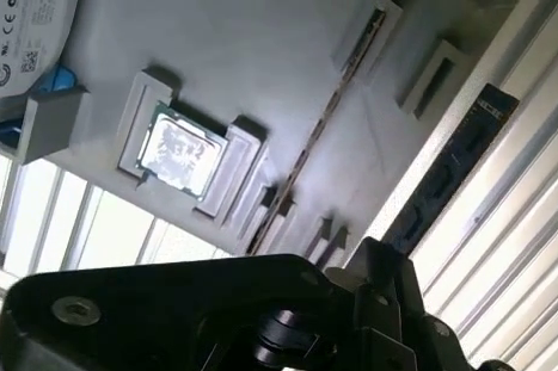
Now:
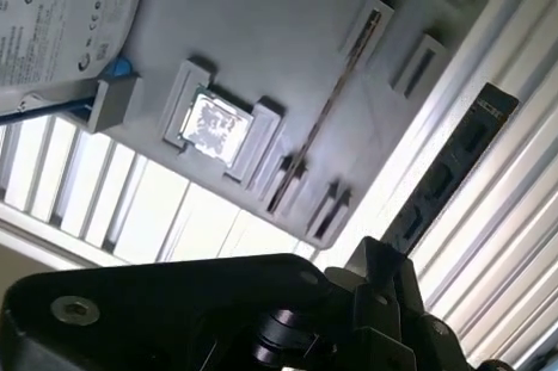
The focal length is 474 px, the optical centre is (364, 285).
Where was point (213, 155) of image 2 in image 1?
[179, 187]
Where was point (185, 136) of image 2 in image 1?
[144, 164]
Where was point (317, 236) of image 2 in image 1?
hidden
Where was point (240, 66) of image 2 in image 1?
[211, 78]
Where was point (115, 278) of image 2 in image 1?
on the gripper
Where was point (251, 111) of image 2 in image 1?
[224, 134]
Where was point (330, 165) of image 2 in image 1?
[323, 197]
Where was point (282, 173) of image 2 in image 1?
[264, 209]
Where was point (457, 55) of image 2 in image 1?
[479, 65]
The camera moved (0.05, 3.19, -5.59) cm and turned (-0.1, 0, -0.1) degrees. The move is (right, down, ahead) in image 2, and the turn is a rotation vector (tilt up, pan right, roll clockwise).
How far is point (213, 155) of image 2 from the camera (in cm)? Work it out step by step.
In image 1: (179, 187)
Lens distortion: small
Corrected for the turn = (179, 187) rotated by (0.1, 0, 0.1) degrees = (179, 186)
Disparity in x = 179 - 213 = -34 px
Pixels from centre = 179 - 364 = -185 px
Depth = (focal length * move right - pixels from centre * move ahead) / disparity = (474 * 0.05 - (-185) * (-5.59)) / (-34) = (23.7 - 1034.15) / (-34) = -1010.45 / (-34) = 29.7 cm
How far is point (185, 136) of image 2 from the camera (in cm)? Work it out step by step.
In image 1: (144, 164)
Lens distortion: small
Corrected for the turn = (144, 164) rotated by (0.1, 0, 0.1) degrees = (144, 163)
Disparity in x = 144 - 185 = -41 px
Pixels from centre = 144 - 364 = -220 px
Depth = (focal length * move right - pixels from centre * move ahead) / disparity = (474 * 0.05 - (-220) * (-5.59)) / (-41) = (23.7 - 1229.8) / (-41) = -1206.1 / (-41) = 29.4 cm
